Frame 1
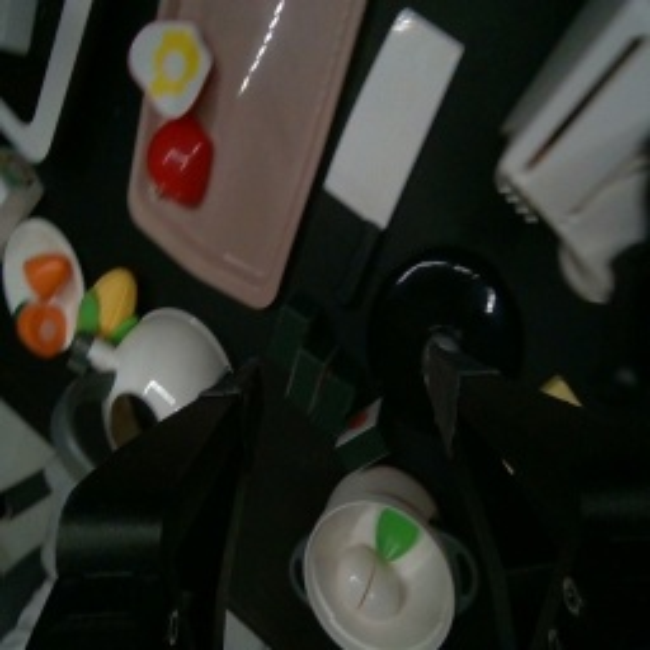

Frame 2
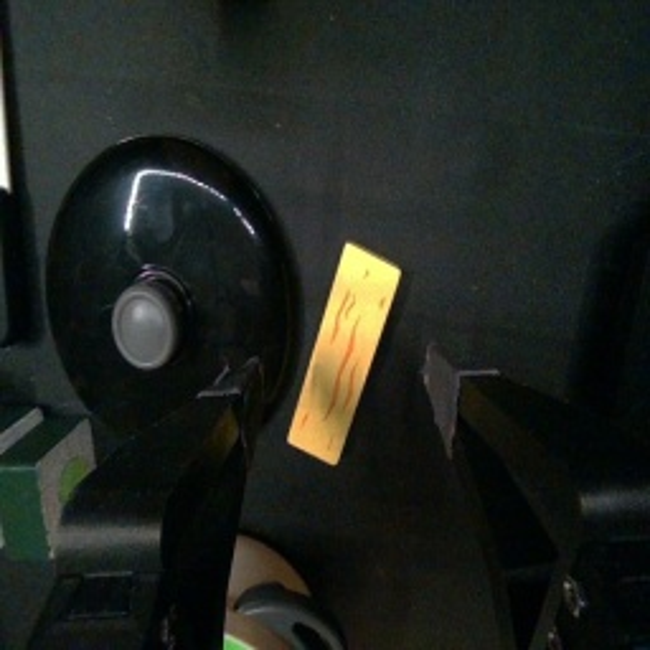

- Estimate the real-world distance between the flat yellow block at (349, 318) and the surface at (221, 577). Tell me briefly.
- Looks like 96 millimeters.
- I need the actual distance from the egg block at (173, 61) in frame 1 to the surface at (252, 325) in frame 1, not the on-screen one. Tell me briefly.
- approx 167 millimeters
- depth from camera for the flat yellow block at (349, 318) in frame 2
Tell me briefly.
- 175 millimeters, roughly.
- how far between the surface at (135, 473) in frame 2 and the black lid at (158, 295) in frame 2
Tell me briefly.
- Estimated: 87 millimeters.
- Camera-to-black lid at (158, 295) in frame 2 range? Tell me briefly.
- I'd estimate 155 millimeters.
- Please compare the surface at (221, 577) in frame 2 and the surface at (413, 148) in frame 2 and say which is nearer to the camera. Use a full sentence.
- It looks like the surface at (221, 577) in frame 2 is nearer.
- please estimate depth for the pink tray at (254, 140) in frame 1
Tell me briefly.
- Looks like 321 millimeters.
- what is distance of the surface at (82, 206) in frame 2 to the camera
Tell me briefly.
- Close to 164 millimeters.
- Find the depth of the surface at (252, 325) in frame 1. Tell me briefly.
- Somewhere near 353 millimeters.
